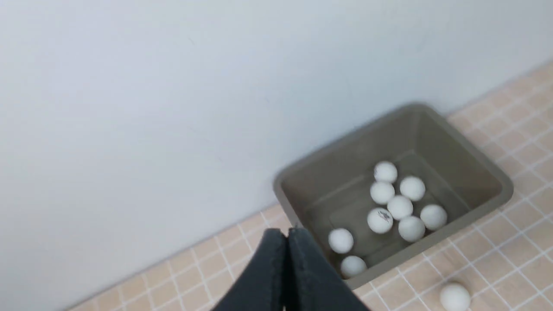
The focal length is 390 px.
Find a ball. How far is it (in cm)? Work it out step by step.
Position in the image: (433, 213)
Opposite edges: (423, 222), (444, 209)
Size in the image = sqrt((444 - 423)**2 + (222 - 209)**2) = 25 px
Actual size ~ 3.7 cm
Distance = focal length * actual size / size in the image = 390 * 3.7 / 25 = 57.7 cm
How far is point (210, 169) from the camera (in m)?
0.611
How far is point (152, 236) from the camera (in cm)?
67.7
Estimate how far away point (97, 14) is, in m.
0.374
